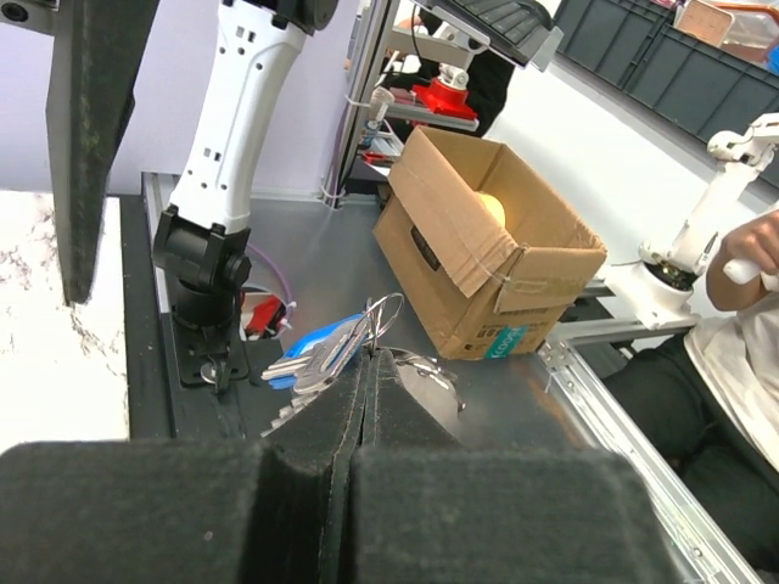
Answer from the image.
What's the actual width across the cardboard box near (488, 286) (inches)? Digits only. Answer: 12.6
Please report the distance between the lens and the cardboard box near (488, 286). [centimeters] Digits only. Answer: 54.6
